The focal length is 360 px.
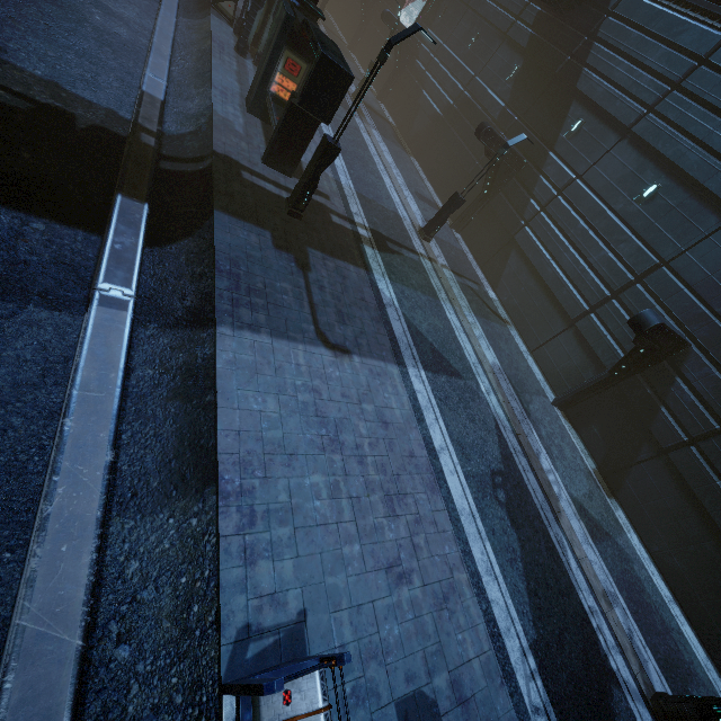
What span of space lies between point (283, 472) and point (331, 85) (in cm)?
1056

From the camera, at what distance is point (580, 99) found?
690 inches

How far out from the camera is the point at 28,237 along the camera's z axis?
7137mm

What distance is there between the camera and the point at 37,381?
586 cm

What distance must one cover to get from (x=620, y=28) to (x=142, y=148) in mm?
21082

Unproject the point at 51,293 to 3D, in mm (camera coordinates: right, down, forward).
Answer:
(-5810, -1259, 6773)

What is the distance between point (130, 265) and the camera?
23.9ft

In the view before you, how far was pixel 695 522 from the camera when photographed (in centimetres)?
1191

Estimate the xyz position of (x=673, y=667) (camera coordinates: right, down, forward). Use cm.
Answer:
(846, 831, 976)

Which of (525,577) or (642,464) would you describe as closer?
(525,577)

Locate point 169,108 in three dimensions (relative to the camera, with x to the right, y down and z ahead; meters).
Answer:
(-6.72, -8.87, 12.70)

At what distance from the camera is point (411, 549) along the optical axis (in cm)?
695

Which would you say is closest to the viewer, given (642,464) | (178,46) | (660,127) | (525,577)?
(525,577)

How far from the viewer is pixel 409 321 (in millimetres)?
12039

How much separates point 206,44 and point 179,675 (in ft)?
72.0

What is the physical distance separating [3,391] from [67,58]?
11.7m

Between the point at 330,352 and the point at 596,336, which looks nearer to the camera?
the point at 330,352

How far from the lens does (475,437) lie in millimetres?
10445

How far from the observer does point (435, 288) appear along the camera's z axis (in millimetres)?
14938

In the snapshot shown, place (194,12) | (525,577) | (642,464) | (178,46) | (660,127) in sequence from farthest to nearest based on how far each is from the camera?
(194,12) → (178,46) → (660,127) → (642,464) → (525,577)

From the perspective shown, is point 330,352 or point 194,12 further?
point 194,12

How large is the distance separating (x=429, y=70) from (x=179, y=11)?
17256mm

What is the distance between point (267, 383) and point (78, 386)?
117 inches
